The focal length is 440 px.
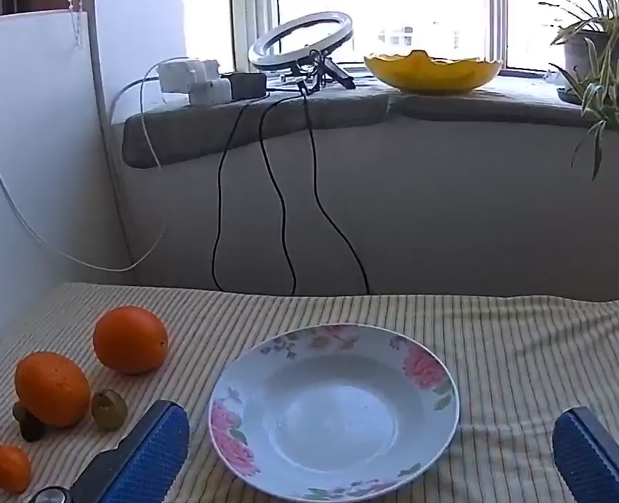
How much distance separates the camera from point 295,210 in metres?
0.619

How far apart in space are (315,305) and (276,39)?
80.7 centimetres

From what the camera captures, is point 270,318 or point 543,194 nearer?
point 270,318

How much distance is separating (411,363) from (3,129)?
570mm

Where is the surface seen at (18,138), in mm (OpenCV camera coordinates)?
(-404, -160, 497)

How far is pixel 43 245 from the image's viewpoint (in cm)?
55.7

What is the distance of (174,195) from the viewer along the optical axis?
0.663 m

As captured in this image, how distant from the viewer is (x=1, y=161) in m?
0.471

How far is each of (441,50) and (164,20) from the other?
32.44 inches

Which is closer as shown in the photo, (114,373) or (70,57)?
(114,373)

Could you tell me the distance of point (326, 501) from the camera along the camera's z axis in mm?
222

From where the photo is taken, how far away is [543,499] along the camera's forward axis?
0.729ft

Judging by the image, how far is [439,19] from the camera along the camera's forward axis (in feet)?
3.807

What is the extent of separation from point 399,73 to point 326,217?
0.223 metres

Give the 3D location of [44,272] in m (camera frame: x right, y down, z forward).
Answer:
(-0.390, 0.023, 0.562)

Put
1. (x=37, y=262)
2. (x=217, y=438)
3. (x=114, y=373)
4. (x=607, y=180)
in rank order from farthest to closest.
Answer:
(x=37, y=262) > (x=607, y=180) > (x=114, y=373) > (x=217, y=438)

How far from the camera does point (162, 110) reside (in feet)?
2.115

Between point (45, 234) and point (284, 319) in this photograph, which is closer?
point (284, 319)

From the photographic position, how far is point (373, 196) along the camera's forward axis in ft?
1.950

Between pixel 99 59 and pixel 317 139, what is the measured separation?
40.1 cm

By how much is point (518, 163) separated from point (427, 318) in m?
0.264

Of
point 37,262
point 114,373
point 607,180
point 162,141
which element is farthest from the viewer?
point 162,141

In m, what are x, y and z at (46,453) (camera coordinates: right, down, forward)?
(-0.231, 0.163, 0.299)
